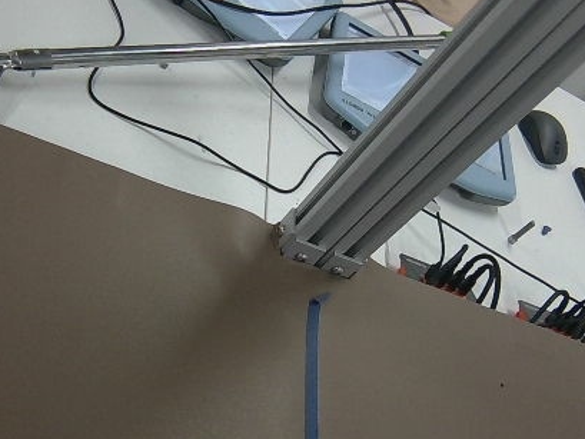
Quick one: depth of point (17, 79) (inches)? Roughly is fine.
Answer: Somewhere near 24 in.
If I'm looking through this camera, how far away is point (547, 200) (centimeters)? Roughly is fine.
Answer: Close to 100 cm.
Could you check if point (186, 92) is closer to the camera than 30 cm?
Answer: No.
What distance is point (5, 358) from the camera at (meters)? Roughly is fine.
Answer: Somewhere near 0.36 m.
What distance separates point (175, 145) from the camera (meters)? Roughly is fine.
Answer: Looks like 0.68 m.
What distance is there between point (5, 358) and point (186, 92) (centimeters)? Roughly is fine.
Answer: My estimate is 44 cm.
